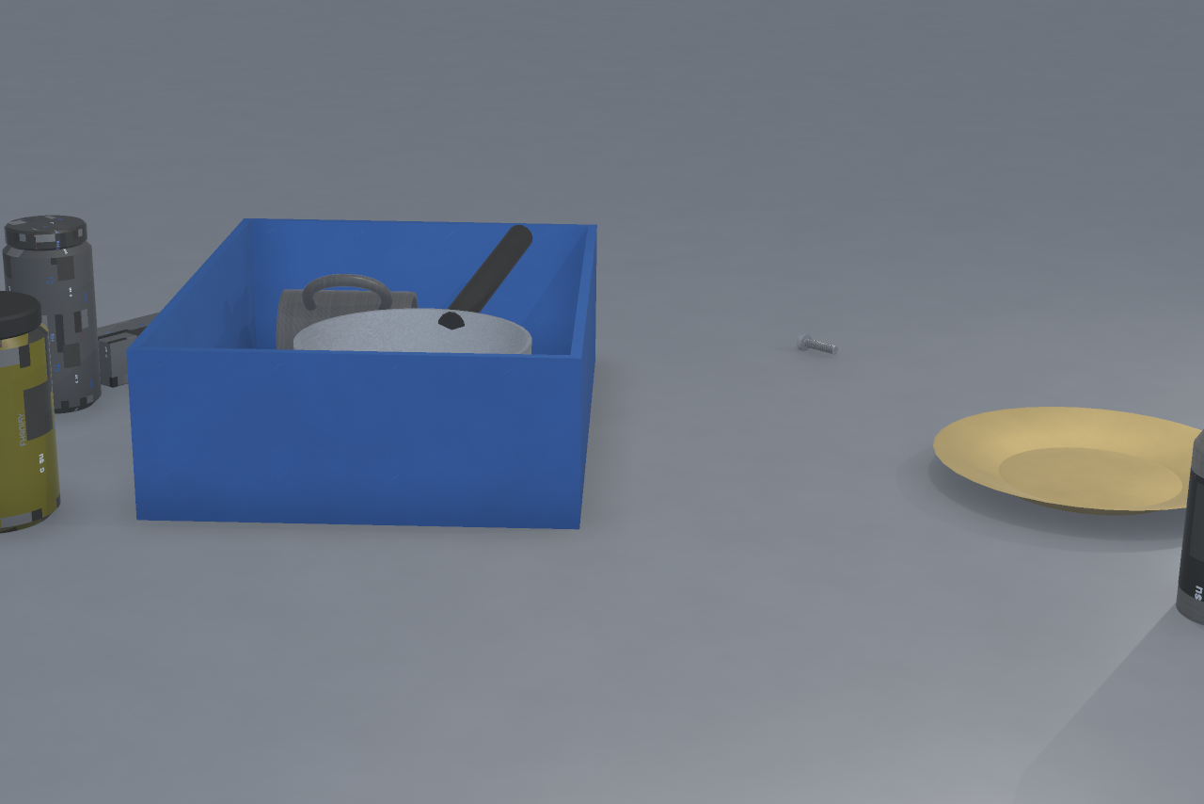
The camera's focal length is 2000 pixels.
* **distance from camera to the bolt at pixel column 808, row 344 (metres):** 1.76
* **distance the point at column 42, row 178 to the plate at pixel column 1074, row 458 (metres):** 1.44
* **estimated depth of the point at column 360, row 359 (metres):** 1.31
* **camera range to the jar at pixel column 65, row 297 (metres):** 1.54
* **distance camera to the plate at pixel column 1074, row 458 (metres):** 1.49
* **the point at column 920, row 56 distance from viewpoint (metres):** 3.57
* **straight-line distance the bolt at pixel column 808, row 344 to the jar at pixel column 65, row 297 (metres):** 0.63
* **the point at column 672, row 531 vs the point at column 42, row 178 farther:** point at column 42, row 178
